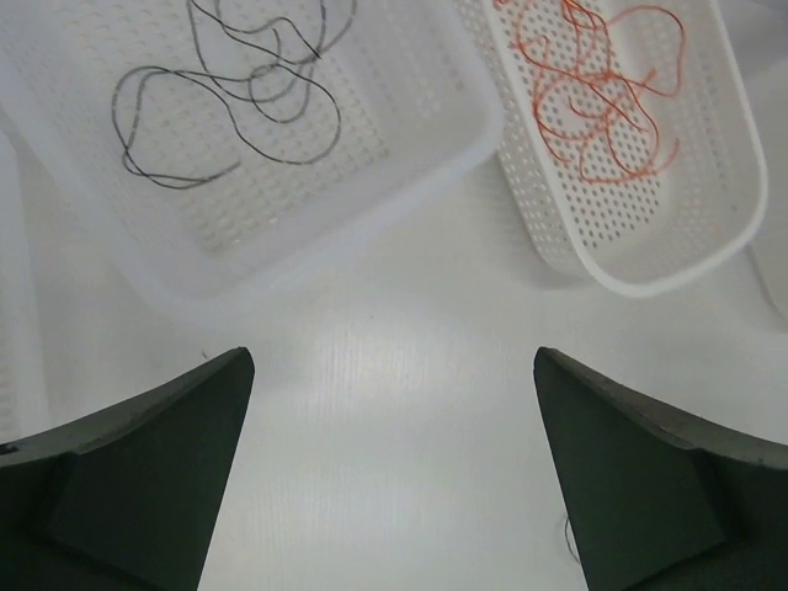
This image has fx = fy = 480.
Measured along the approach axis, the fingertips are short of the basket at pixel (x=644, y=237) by 29 cm.
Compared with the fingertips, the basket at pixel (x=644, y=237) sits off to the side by 26 cm right.
